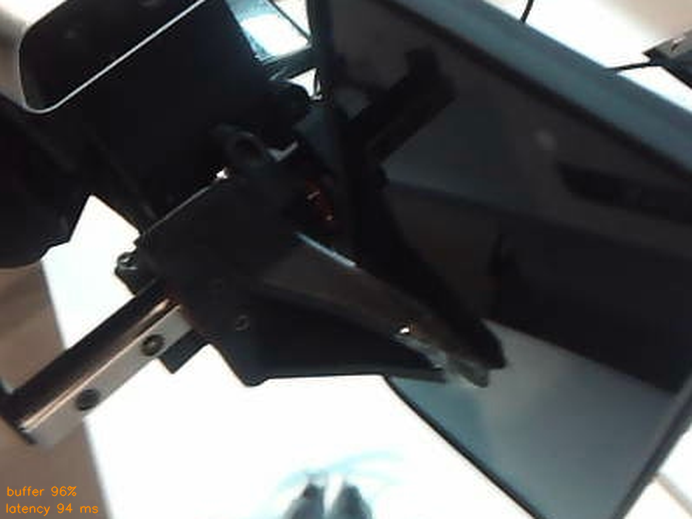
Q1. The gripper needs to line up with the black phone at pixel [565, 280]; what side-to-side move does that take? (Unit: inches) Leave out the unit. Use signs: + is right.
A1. 1.4

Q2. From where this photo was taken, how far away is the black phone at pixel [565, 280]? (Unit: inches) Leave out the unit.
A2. 5.1

